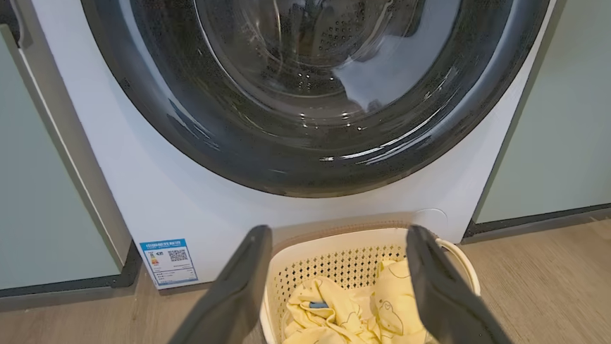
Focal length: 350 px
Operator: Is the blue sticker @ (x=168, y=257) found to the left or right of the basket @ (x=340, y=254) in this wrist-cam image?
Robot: left
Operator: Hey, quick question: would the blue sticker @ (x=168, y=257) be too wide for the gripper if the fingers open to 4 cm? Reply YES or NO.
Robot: YES
